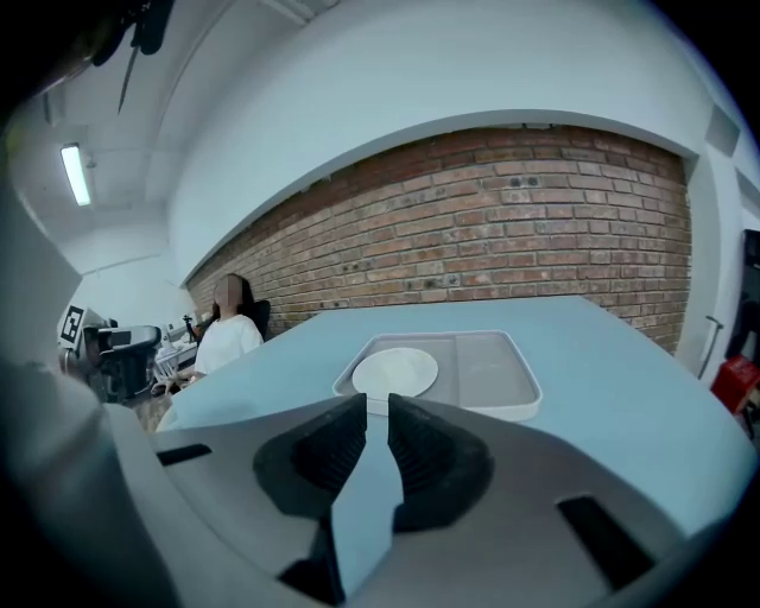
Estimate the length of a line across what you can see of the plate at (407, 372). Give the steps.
Actual size: about 15.9 cm
Edges: (353, 380), (437, 366)
Size in the image = sqrt((437 - 353)^2 + (380 - 366)^2) = 85 px
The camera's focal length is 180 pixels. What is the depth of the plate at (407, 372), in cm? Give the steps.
Depth = focal length * actual size / size in the image = 180 * 15.9 / 85 = 33.7 cm
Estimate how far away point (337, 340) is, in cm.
56.7
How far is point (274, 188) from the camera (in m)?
0.751
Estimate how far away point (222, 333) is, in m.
0.734
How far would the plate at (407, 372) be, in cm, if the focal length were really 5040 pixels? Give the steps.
Depth = focal length * actual size / size in the image = 5040 * 15.9 / 85 = 942.8 cm
